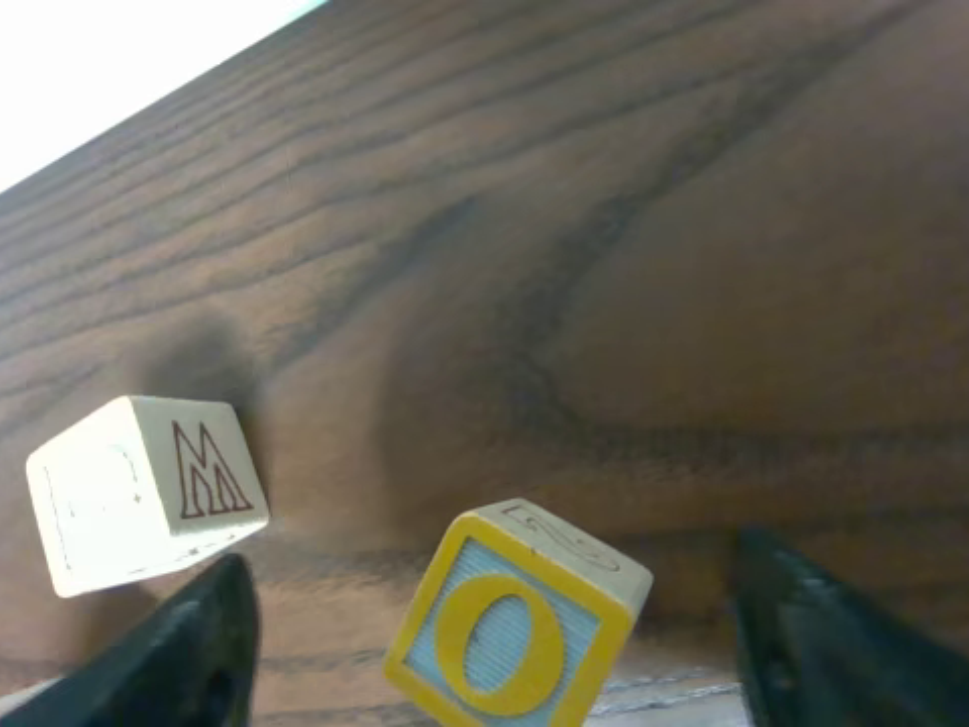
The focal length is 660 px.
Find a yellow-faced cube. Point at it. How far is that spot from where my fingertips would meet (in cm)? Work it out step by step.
Where the fingertips would meet: pixel (470, 600), depth ≈ 9.5 cm
Yellow-faced cube: pixel (529, 596), depth ≈ 9.2 cm
Ahead = object depth − fingertip depth = 9.2 − 9.5 = -0.3 cm
Right of the fingertips ≈ 0.8 cm
Down from the fingertips ≈ -0.2 cm
Total distance = √(ahead² + right² + down²) = √((-0.3)² + 0.8² + (-0.2)²) = 0.9 cm
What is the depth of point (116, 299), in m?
0.170
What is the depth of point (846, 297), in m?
0.112
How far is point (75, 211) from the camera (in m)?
0.180
